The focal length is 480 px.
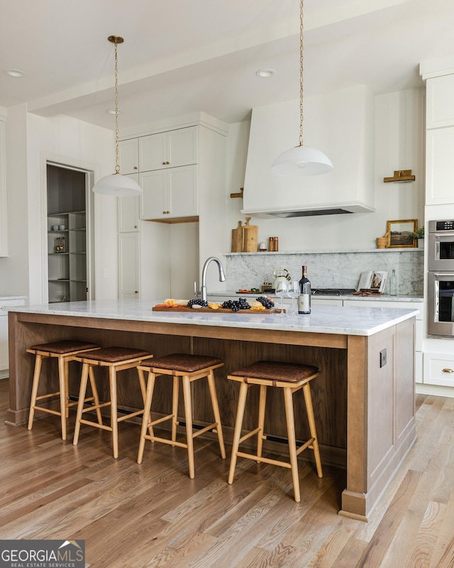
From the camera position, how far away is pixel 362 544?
1938 mm

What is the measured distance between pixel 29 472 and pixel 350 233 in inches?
149

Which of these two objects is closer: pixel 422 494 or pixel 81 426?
pixel 422 494

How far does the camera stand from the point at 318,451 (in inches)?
102

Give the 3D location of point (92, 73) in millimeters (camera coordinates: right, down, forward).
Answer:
(-1211, -1894, 4352)

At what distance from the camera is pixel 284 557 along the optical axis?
1.85 metres

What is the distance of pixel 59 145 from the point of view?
5422mm

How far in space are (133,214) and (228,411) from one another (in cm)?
355

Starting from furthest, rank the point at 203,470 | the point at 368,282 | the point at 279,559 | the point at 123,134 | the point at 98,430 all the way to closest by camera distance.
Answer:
the point at 123,134, the point at 368,282, the point at 98,430, the point at 203,470, the point at 279,559

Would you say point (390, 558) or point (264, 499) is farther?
point (264, 499)

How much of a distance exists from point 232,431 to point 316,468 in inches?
23.5

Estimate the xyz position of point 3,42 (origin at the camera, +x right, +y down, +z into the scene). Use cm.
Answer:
(-174, -187, 376)

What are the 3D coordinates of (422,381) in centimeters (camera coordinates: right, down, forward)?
(173, 86, 427)

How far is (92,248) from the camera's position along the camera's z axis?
593 centimetres

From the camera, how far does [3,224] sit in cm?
521

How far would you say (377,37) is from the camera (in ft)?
12.0

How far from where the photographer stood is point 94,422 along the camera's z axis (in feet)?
10.8

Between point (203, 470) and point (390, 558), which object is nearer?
point (390, 558)

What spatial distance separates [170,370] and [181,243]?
3733mm

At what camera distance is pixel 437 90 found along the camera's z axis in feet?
13.7

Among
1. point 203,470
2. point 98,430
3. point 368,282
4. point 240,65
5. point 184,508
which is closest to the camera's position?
point 184,508

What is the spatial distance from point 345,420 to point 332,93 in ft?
11.1

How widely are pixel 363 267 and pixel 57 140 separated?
11.9ft
